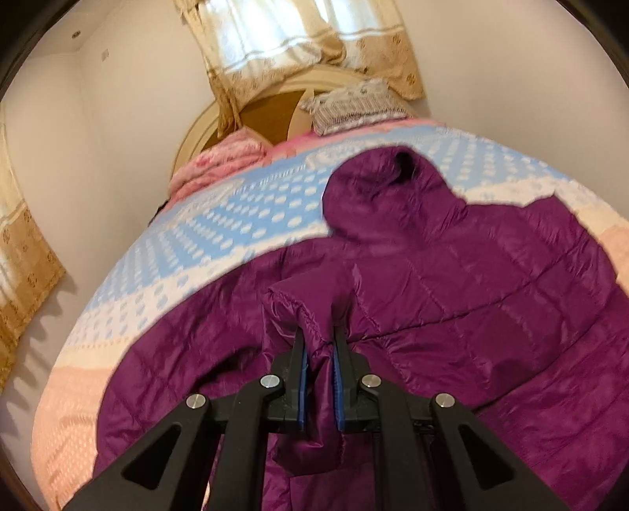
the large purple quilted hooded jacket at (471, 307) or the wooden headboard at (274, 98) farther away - the wooden headboard
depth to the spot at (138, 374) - 19.6 cm
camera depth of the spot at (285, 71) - 114.9 cm
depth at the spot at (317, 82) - 122.7 cm
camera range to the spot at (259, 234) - 45.3 cm
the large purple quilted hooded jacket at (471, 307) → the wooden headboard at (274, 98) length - 165.4 cm
